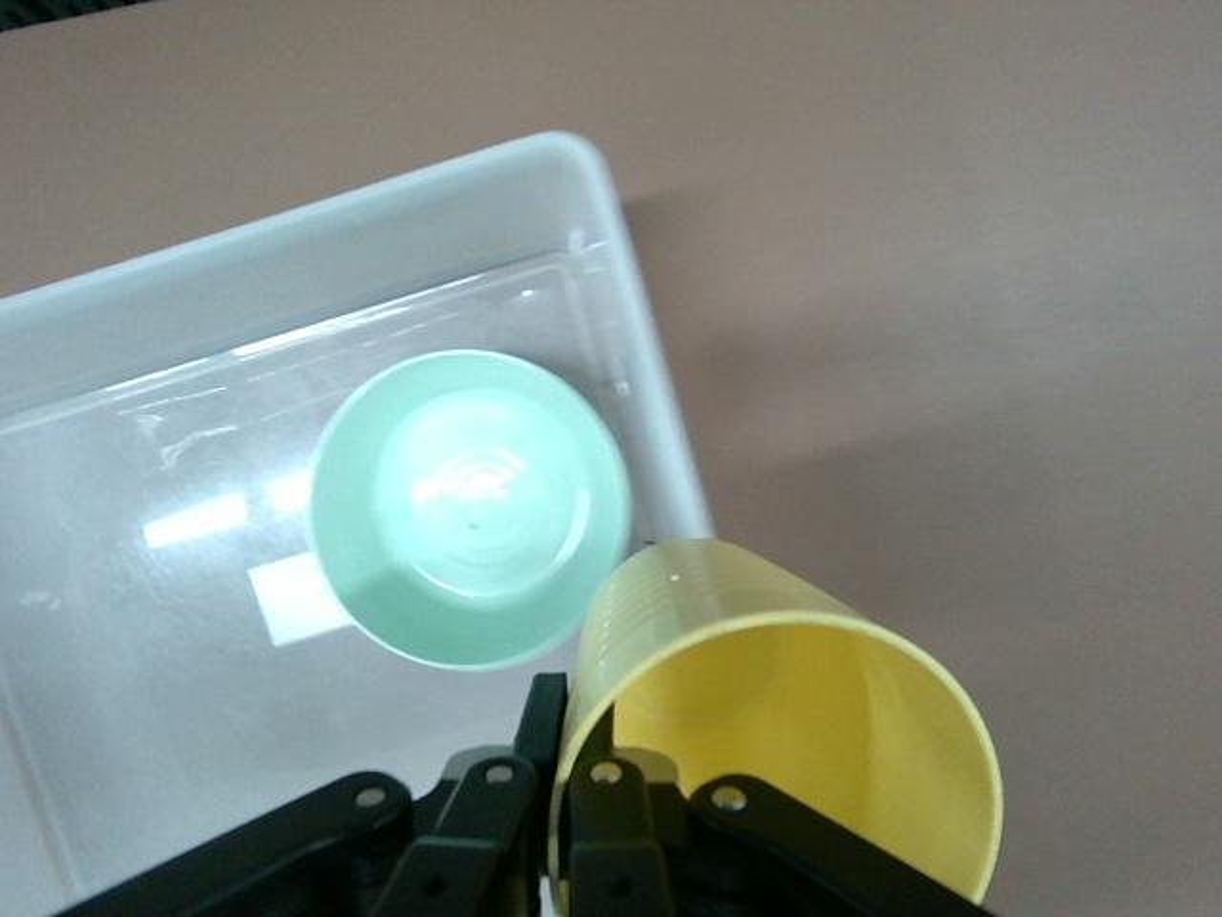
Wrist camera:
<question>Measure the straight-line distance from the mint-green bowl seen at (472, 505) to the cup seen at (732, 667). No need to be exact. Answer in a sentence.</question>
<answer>The straight-line distance between the mint-green bowl seen at (472, 505) and the cup seen at (732, 667) is 16 cm.</answer>
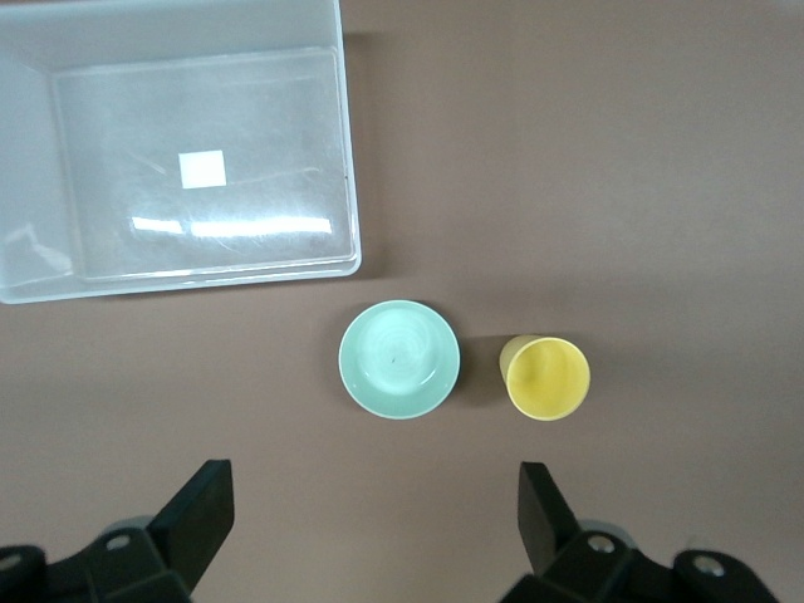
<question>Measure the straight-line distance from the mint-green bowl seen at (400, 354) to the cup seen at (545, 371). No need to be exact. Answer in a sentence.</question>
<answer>The straight-line distance between the mint-green bowl seen at (400, 354) and the cup seen at (545, 371) is 16 cm.</answer>
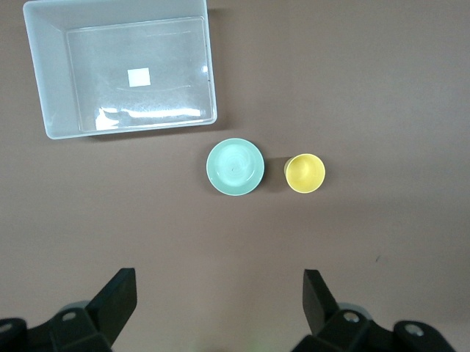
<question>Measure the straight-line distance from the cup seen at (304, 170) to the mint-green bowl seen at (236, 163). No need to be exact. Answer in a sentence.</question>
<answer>The straight-line distance between the cup seen at (304, 170) and the mint-green bowl seen at (236, 163) is 15 cm.</answer>
